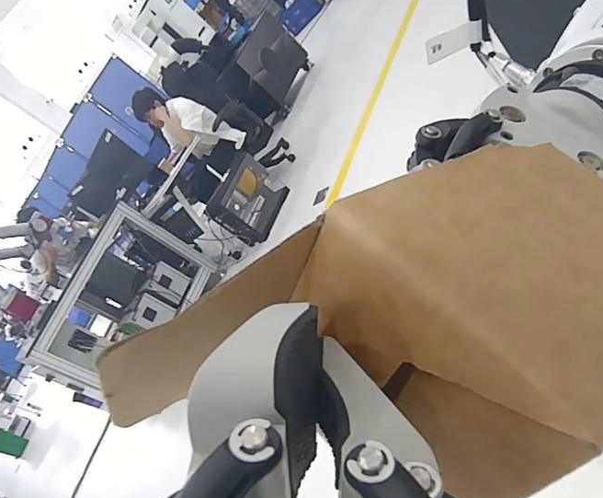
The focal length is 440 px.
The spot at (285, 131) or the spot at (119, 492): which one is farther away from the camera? spot at (285, 131)
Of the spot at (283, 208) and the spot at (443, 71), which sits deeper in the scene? spot at (283, 208)
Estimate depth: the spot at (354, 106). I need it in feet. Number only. 11.0
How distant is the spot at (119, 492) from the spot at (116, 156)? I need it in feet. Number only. 7.5
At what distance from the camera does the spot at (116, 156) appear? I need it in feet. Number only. 10.2
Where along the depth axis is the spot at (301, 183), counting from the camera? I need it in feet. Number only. 10.8
